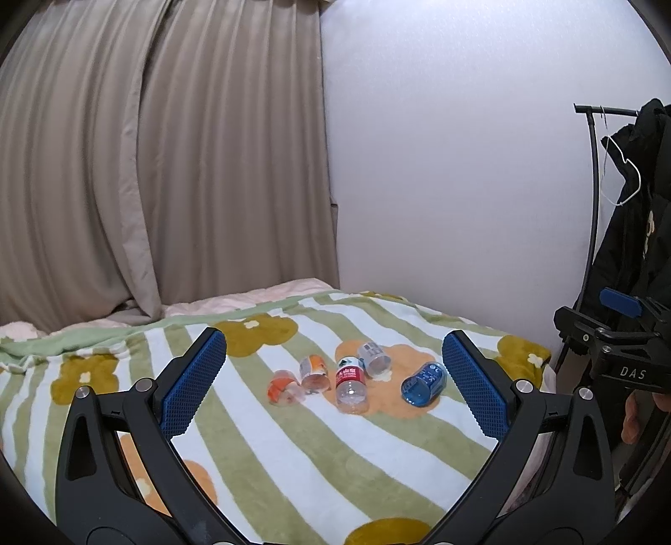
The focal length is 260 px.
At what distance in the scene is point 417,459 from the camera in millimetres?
297

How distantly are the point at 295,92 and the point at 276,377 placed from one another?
1.148m

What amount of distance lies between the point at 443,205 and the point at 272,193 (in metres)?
0.684

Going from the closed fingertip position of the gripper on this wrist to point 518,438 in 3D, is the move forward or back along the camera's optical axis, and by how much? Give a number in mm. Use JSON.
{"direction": "back", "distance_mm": 87}

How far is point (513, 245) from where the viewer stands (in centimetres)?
62.1

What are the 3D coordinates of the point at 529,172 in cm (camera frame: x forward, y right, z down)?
(53.5, 55.0, -25.3)

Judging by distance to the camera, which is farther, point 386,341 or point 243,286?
point 243,286

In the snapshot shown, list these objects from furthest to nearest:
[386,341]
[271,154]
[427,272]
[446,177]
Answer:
[271,154], [427,272], [446,177], [386,341]

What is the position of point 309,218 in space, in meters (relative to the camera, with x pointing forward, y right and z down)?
(1.168, -0.105, -0.204)

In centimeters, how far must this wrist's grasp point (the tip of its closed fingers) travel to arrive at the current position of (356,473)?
32.0

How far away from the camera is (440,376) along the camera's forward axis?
42.0cm

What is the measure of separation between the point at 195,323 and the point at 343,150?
3.006ft

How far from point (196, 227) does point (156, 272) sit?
239mm

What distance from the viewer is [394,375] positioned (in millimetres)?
514

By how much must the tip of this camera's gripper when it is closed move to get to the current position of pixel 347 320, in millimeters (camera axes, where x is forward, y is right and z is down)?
(605, 44, 131)

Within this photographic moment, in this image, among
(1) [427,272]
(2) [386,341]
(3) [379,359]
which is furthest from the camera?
(1) [427,272]

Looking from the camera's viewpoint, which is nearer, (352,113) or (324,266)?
(352,113)

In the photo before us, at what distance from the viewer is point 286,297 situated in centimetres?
103.1

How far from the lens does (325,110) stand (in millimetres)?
1108

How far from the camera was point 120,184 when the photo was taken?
59.3cm

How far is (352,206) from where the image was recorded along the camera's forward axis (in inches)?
43.42

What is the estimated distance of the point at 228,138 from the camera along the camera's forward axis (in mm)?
893

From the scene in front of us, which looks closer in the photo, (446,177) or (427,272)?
(446,177)

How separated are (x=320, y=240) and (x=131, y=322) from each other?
0.878 metres

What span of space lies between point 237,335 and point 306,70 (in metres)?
1.217

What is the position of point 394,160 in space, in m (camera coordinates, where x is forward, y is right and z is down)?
(0.891, 0.229, -0.381)

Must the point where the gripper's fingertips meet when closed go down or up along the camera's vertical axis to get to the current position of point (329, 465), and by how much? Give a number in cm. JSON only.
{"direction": "down", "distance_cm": 27.5}
